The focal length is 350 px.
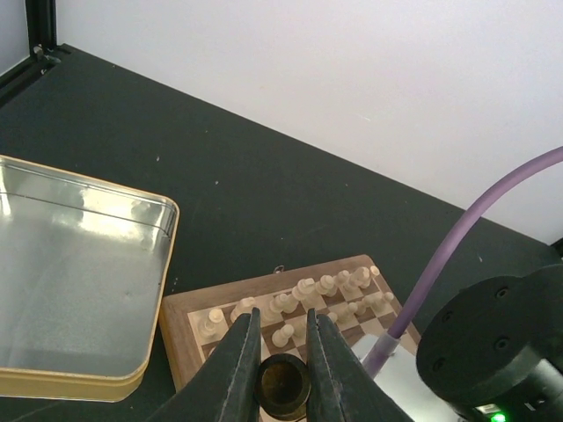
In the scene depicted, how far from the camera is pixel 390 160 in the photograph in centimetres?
71.4

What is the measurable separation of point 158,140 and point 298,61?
271 mm

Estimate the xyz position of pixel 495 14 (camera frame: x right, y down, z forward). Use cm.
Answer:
(32.5, -30.4, 52.0)

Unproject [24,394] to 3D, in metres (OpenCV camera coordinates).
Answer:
(-0.188, 0.131, 0.248)

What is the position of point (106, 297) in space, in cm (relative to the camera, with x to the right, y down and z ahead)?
(-16.7, 8.0, 32.5)

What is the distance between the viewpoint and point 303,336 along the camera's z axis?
358 mm

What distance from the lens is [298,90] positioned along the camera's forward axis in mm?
619

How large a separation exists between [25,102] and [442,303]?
0.647 meters

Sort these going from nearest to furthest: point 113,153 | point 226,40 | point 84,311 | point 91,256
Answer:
1. point 84,311
2. point 91,256
3. point 113,153
4. point 226,40

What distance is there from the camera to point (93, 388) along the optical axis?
245 millimetres

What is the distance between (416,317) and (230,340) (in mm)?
467

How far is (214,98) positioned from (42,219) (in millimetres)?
380

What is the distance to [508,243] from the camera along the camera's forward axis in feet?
2.461

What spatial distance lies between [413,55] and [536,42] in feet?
0.624

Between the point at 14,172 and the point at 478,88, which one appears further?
the point at 478,88

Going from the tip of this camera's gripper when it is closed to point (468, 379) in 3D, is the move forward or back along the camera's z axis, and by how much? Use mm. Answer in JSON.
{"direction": "forward", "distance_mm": 22}

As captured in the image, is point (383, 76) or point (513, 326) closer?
point (513, 326)

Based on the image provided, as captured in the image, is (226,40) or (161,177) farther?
(226,40)

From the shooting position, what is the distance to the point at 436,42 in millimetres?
552

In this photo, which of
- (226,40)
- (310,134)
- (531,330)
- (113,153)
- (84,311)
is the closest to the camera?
(531,330)

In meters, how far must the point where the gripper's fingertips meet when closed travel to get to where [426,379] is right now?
0.075

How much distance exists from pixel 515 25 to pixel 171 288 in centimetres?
62.8

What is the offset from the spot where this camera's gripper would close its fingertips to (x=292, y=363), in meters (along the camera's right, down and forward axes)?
(0.002, 0.005, -0.007)

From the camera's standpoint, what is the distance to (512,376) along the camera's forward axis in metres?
0.107

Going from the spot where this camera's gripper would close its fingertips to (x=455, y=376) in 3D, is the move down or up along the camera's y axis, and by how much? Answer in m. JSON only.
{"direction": "down", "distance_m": 0.026}

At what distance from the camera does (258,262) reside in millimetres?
428

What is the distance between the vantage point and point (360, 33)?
1.798 ft
